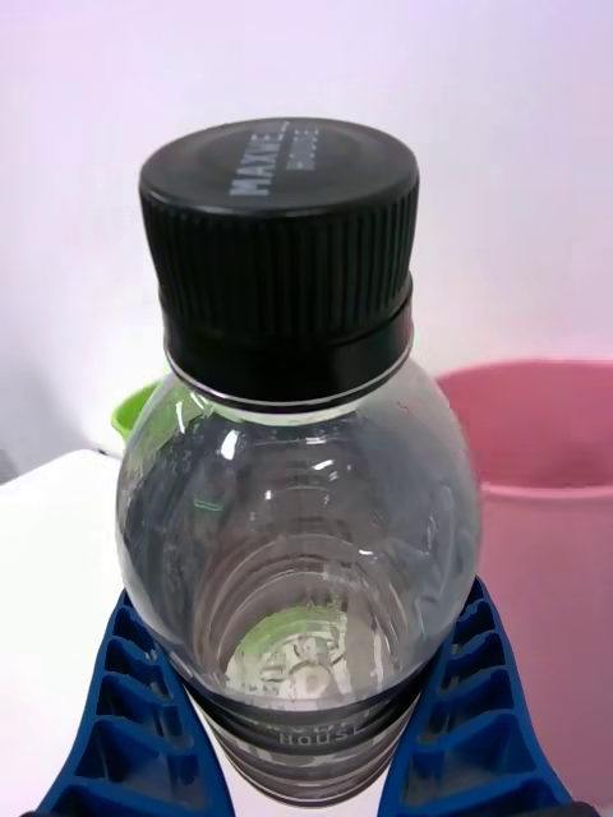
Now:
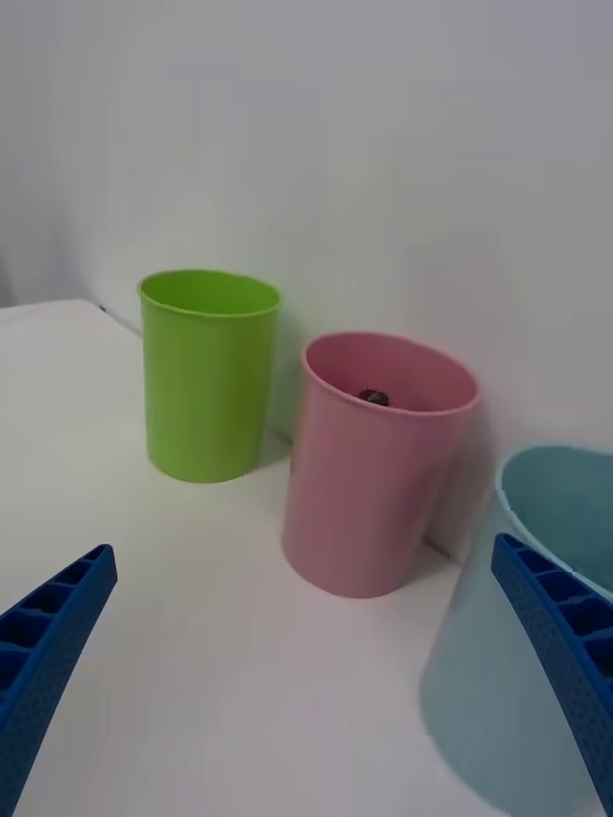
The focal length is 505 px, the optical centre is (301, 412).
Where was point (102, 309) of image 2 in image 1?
[101, 453]
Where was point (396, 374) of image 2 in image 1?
[516, 413]
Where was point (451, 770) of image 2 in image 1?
out of view
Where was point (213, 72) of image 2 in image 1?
[131, 132]
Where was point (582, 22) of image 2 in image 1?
out of view
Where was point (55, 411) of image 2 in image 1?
[66, 609]
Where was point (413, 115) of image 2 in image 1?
[412, 44]
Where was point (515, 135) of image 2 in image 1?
out of view
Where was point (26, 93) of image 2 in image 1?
out of view
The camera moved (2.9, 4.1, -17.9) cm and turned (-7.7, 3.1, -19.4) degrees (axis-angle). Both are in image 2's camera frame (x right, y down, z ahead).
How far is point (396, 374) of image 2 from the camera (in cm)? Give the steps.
In image 1: (516, 413)
Lens distortion: small
Without the rotation = (516, 413) rotated by (7.7, -3.1, 19.4) degrees = (484, 412)
Parallax in x = 484 − 396 = 88 px
Pixels from centre = 484 − 301 = 183 px
Depth = (focal length × move right − pixels from centre × move ahead) / parallax = (505 × 2.9 − 183 × (-17.9)) / 88 = (1464.5 − (-3275.7)) / 88 = 4740.2 / 88 = 53.9 cm
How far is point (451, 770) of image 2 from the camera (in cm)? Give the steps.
In image 1: out of view, so can't triangulate
Estimated depth ≈ 37.0 cm
